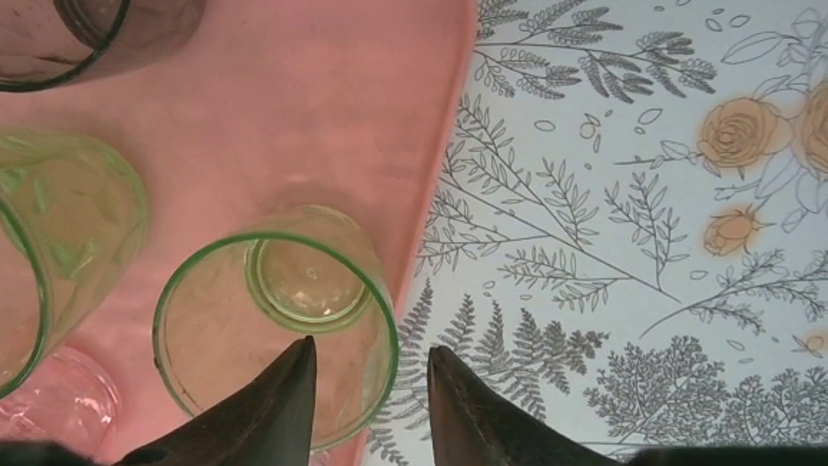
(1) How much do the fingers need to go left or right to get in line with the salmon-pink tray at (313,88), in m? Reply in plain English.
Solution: Taken left-right from the claw, the salmon-pink tray is located 0.024 meters to the left.
